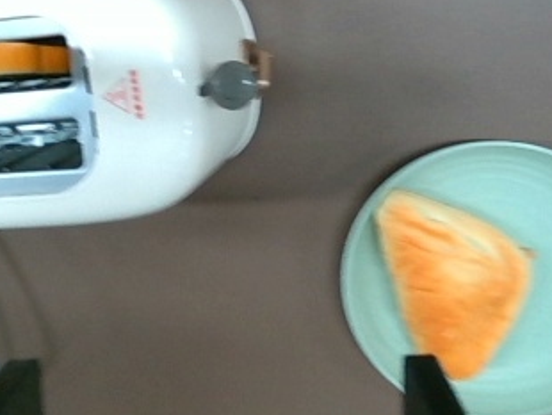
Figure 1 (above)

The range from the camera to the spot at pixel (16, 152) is 361 mm.
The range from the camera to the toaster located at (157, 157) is 336 mm.
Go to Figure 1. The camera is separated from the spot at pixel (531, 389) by 503 mm.
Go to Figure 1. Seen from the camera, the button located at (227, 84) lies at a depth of 336 mm.
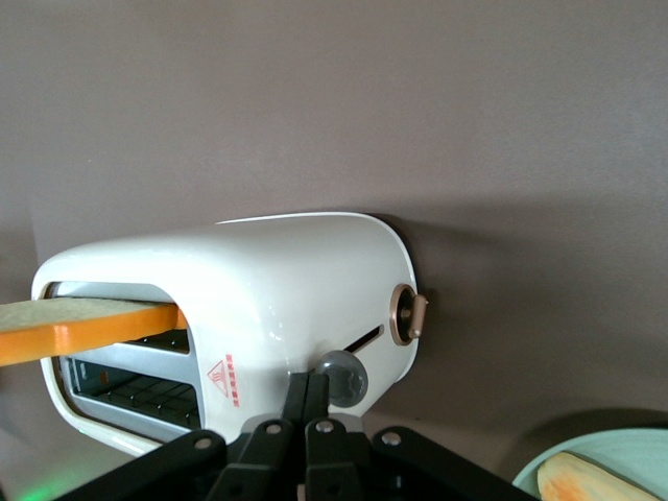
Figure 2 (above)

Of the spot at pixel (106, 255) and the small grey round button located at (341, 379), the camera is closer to the small grey round button located at (341, 379).
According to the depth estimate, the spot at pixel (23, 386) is 688 mm from the camera.
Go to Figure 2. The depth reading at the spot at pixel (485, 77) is 256 mm.
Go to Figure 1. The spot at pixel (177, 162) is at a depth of 341 mm.
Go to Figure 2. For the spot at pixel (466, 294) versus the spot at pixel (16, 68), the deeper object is the spot at pixel (16, 68).
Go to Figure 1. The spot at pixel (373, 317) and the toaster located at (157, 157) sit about 236 mm from each other.
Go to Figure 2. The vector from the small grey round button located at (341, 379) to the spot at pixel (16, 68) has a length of 671 mm.
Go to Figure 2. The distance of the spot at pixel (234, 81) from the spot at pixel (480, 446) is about 362 mm.
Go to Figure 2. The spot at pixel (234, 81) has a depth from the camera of 361 mm.
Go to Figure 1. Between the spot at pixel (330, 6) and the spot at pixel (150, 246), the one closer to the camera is the spot at pixel (330, 6).
